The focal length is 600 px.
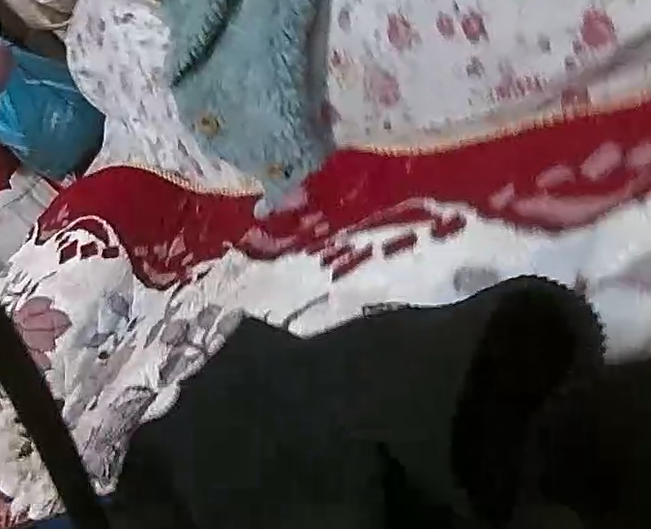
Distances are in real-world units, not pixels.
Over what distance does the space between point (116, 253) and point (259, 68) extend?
295mm

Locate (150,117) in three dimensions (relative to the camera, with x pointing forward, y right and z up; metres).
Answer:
(0.786, -0.245, 0.203)

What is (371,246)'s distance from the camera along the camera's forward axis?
1.196ft

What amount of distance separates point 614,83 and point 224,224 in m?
0.437

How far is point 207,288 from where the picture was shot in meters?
0.443

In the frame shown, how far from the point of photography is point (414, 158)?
46.1 centimetres

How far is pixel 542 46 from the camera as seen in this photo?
0.351 meters

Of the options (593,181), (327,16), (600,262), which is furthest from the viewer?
(327,16)

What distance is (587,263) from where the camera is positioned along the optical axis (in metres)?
0.224

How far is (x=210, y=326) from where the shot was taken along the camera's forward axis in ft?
1.374

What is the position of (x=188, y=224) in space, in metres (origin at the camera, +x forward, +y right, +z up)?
(0.696, -0.163, 0.048)

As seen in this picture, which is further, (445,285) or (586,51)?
(586,51)

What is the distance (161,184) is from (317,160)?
28.1cm

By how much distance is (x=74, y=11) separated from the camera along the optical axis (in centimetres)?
91.3

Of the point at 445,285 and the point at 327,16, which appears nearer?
the point at 445,285

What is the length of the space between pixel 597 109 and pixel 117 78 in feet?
2.371

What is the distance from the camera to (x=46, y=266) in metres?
0.700

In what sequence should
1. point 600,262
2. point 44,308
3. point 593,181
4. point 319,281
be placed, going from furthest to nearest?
1. point 44,308
2. point 319,281
3. point 593,181
4. point 600,262

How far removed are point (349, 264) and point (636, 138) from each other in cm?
18.2

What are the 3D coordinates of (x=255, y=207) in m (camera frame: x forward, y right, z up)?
(0.600, -0.071, 0.057)

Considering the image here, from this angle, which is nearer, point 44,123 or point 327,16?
point 327,16

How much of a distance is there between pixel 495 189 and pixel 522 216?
1.89 inches

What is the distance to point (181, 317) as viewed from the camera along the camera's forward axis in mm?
430
